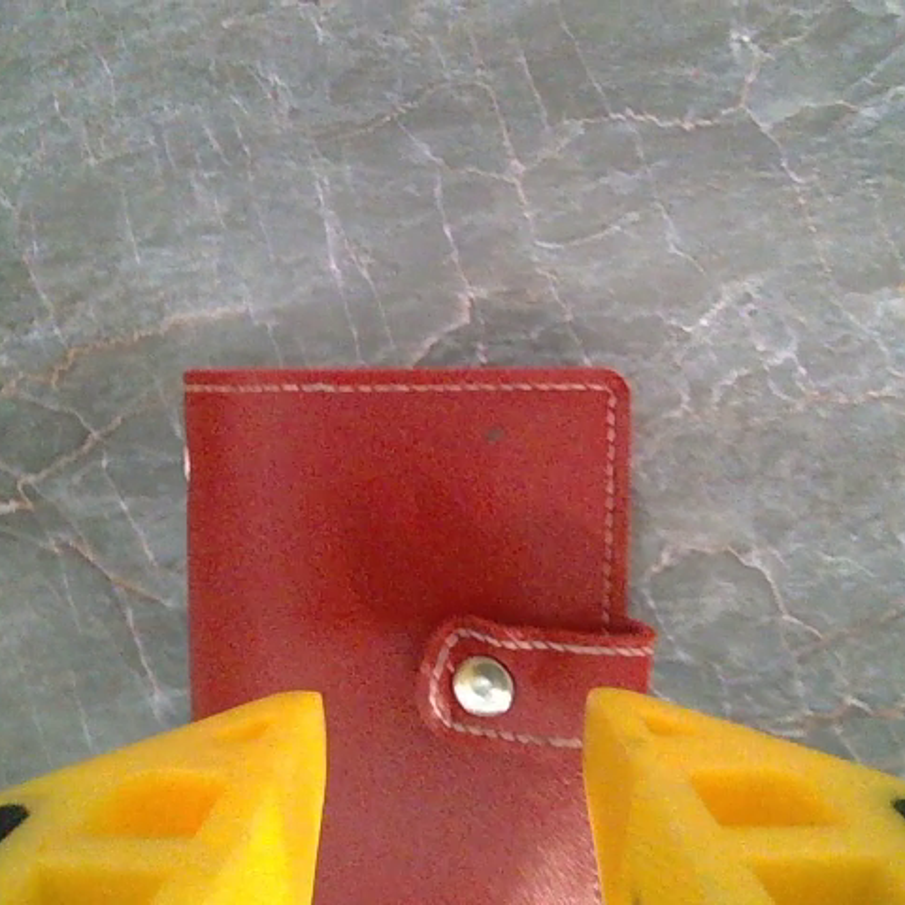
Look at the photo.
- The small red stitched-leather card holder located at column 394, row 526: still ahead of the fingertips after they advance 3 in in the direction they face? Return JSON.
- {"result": false}
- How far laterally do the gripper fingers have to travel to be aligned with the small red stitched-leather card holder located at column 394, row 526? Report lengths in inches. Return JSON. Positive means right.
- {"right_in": -0.4}
